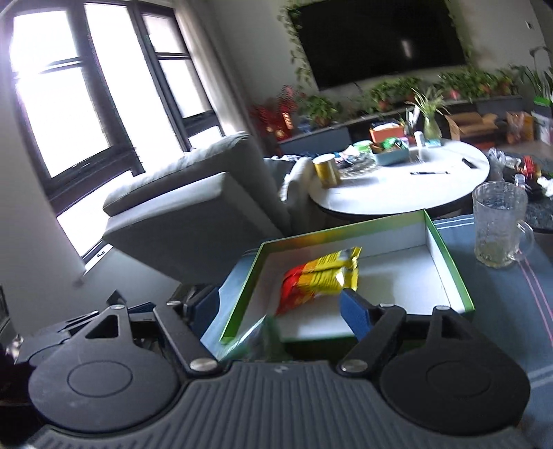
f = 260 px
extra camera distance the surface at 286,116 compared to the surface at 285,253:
177 cm
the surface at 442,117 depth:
177 cm
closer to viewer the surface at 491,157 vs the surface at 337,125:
The surface at 491,157
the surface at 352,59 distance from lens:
189 cm
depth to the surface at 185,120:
177 cm
